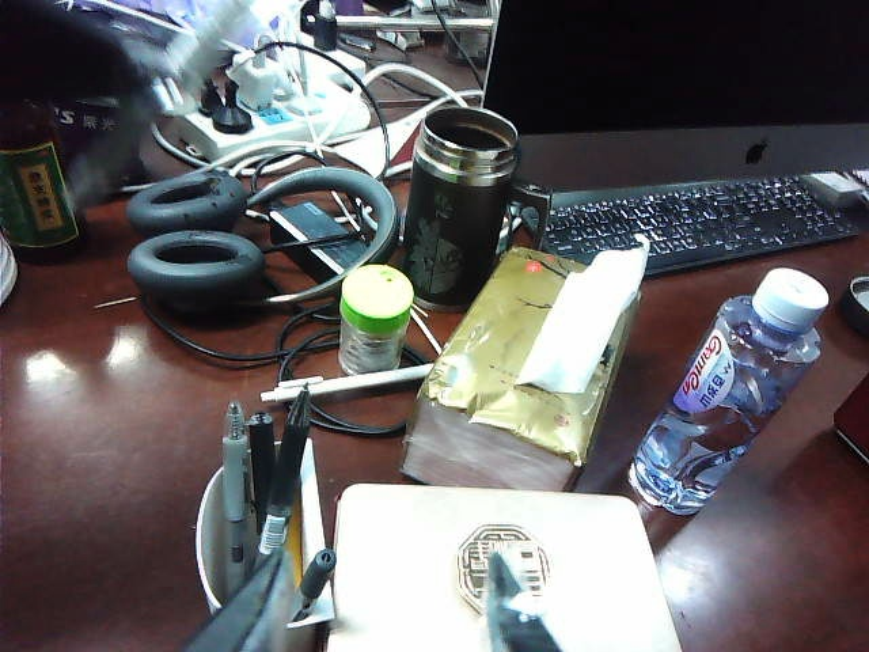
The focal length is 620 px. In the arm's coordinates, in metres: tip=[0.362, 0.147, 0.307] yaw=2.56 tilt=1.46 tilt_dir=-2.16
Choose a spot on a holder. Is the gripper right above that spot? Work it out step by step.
Holder: at (216, 542)
Going straight down, the gripper lands: below the image
Offset right in the image ≈ -0.079 m
Offset up in the image ≈ 0.109 m
Image right, in the arm's axes = (cos(yaw), sin(yaw)) = (cos(2.56), sin(2.56)) = (-0.836, 0.549)
Image up, in the arm's axes = (-sin(yaw), cos(yaw)) = (-0.549, -0.836)
Move = offset right · image right + offset up · image up = -0.079 · (-0.836, 0.549) + 0.109 · (-0.549, -0.836) = (0.006, -0.134) m
Target = tip + move = (0.362, 0.147) + (0.006, -0.134) = (0.368, 0.013) m
Distance to move = √(0.006² + (-0.134)²) = 0.134 m
Lined up (within 0.02 m)? 0.134 ≥ 0.02, so no
